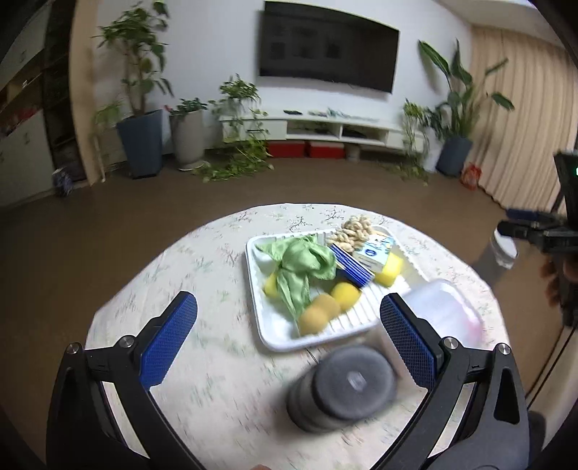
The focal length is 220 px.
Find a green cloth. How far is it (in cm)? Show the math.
Pixel: (302, 258)
Endpoints: (276, 283), (334, 256)
Apparent size = sqrt((334 - 276)^2 + (283 - 256)^2) = 64 px
True size: about 8.3 cm
Distance = focal length * true size / apparent size = 220 * 8.3 / 64 = 28.5 cm
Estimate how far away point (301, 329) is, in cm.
24.6
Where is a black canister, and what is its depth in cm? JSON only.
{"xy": [352, 384], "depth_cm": 12.7}
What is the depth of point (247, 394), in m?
0.201
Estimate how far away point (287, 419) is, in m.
0.181
